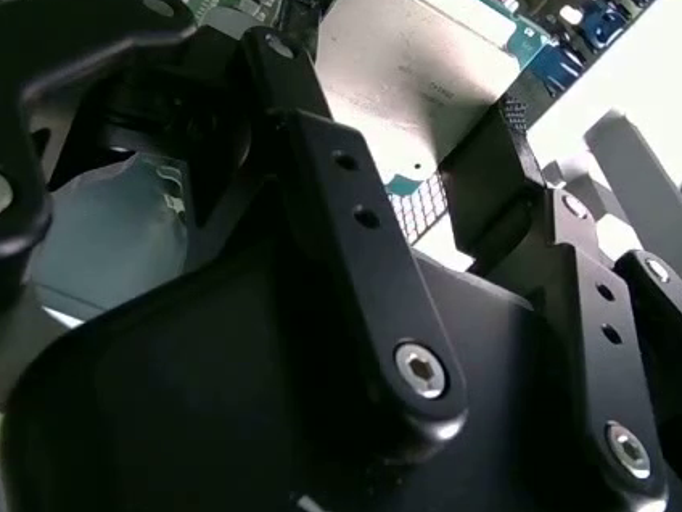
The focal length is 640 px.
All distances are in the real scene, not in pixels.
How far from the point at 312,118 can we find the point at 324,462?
4.9cm

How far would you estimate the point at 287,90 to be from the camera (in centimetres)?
10.2

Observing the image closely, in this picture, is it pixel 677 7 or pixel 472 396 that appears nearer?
pixel 472 396

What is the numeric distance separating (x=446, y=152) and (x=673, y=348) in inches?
2.85

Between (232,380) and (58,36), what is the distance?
5.5cm

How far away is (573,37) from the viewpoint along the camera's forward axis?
222mm

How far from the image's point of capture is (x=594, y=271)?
10.6 cm

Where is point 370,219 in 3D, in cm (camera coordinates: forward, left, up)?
(8.6, -0.4, 0.5)

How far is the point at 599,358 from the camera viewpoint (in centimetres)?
8.9

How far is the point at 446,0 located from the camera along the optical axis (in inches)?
5.51

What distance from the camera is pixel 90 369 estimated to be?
62 millimetres

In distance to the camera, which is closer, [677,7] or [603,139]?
[677,7]

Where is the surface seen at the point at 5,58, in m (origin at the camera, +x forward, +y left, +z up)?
(0.079, 0.043, 0.025)

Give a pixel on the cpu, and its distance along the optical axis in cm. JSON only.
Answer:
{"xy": [425, 45], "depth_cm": 14.3}

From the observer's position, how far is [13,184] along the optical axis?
0.067 m

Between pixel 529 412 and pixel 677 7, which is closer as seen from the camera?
pixel 529 412

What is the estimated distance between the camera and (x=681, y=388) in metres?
0.112
